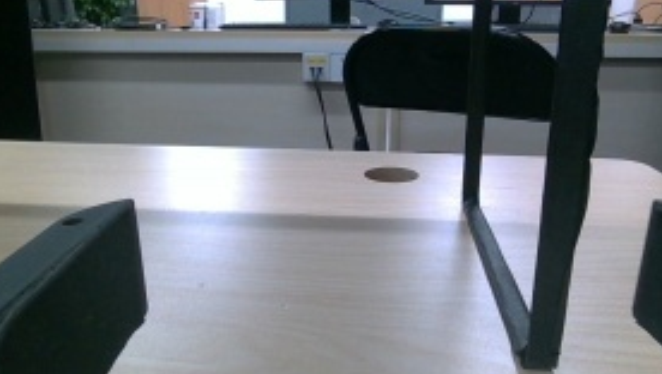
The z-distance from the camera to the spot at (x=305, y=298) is 27.4 centimetres.
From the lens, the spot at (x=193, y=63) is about 162.9 centimetres away.
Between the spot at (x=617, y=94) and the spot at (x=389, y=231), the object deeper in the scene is the spot at (x=617, y=94).
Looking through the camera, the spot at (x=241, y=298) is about 27.4 centimetres away.
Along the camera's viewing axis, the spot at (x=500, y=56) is 93.8 centimetres out.
